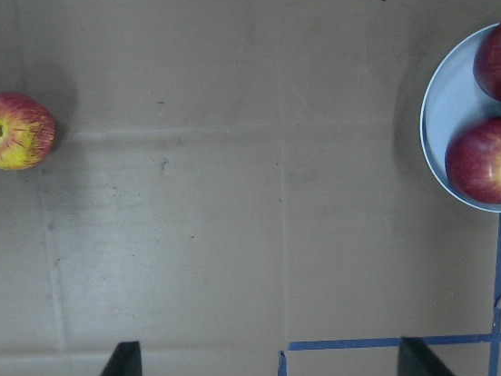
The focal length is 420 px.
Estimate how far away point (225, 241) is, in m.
0.446
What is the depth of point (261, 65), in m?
0.416
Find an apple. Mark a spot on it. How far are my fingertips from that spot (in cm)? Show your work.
Where the fingertips would meet: at (268, 353), depth ≈ 16.0 cm
Apple: at (9, 129), depth ≈ 36.5 cm
Forward = object depth − fingertip depth = 36.5 − 16.0 = 20.5 cm
Right of the fingertips ≈ -21.2 cm
Down from the fingertips ≈ -11.7 cm
Total distance = √(forward² + right² + down²) = √(20.5² + (-21.2)² + (-11.7)²) = 31.7 cm
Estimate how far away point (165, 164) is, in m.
0.433
